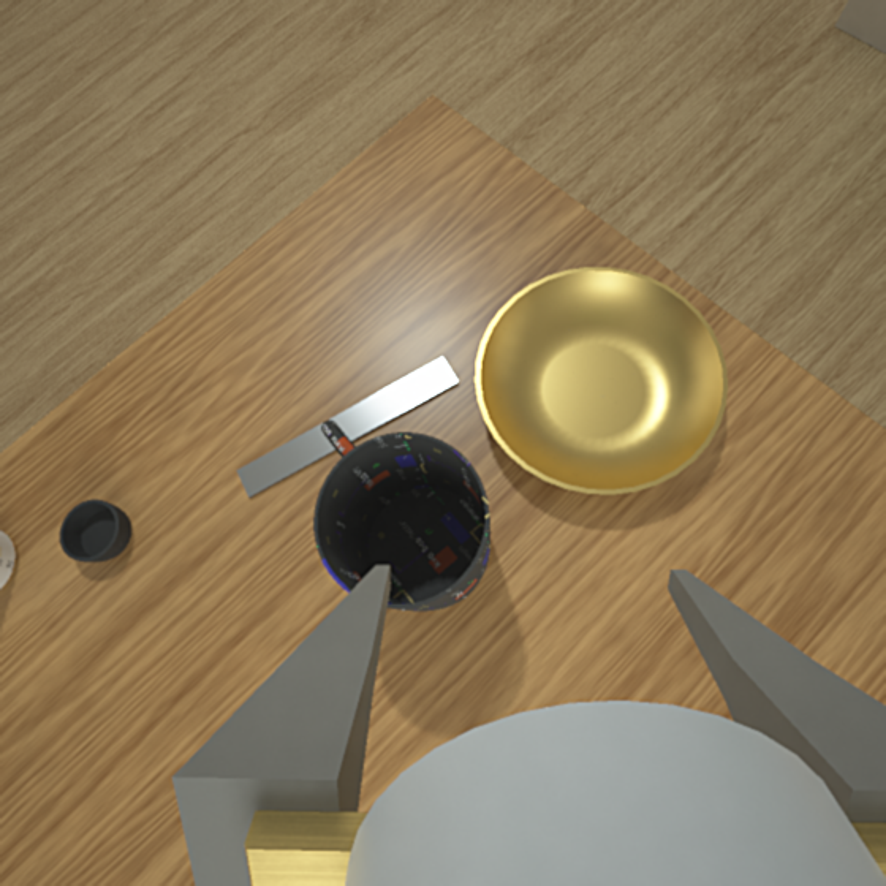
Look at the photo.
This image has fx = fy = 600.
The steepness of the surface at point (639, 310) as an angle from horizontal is 39°.
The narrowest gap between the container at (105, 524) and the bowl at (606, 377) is 26.5 centimetres.
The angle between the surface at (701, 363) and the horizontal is 46°.
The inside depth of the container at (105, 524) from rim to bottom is 1.7 centimetres.
